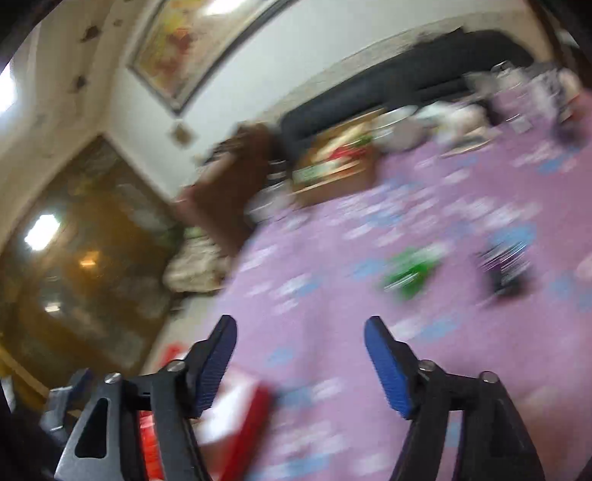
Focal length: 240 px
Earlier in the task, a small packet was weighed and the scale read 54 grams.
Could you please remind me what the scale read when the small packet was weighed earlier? 54 grams
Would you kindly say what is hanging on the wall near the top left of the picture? A framed picture
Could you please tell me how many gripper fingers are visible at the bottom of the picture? Two
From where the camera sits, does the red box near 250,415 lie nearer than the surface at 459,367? no
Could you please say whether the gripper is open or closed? Open
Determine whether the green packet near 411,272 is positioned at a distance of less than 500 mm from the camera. yes
